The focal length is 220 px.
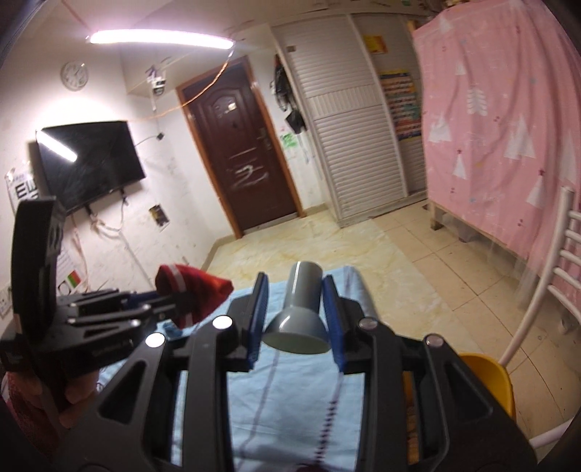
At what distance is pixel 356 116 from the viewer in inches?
67.45

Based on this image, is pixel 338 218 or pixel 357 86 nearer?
pixel 357 86

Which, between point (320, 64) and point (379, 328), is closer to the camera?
point (379, 328)

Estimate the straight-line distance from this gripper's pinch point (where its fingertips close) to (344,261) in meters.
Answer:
1.567

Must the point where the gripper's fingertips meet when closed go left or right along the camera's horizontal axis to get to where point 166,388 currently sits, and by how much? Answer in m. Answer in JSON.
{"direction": "left", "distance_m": 0.044}

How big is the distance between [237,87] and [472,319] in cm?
288.6

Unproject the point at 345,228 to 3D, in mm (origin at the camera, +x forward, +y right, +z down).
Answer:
(2081, 488, -1)

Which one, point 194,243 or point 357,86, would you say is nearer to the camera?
point 357,86

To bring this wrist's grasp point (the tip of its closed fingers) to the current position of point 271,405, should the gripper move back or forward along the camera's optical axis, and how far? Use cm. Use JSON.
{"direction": "forward", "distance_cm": 5.4}

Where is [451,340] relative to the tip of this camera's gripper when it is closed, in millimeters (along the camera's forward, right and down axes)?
(623, 730, 483)

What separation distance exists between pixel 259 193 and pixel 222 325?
2.608 meters

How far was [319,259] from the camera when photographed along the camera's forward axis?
178.1 cm

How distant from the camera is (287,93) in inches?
66.05

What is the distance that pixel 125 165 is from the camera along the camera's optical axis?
129.4cm

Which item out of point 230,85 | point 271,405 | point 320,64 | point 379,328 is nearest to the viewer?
point 379,328

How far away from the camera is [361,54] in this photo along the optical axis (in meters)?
1.474

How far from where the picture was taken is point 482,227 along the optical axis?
0.945m

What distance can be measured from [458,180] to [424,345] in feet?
4.680

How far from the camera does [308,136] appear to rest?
6.151 feet

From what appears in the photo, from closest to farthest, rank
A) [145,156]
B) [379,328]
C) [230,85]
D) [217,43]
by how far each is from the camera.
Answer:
1. [379,328]
2. [217,43]
3. [145,156]
4. [230,85]

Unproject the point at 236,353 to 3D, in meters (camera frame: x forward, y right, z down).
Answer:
(0.069, -0.020, 0.044)

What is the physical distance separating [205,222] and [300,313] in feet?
9.128

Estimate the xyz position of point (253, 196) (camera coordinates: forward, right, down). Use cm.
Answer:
(262.2, -48.8, -38.2)

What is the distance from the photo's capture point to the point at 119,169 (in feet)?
3.977

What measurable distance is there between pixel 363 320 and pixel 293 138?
97.63 inches

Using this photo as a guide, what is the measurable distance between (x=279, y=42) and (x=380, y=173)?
1.508m

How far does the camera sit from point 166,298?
0.486 ft
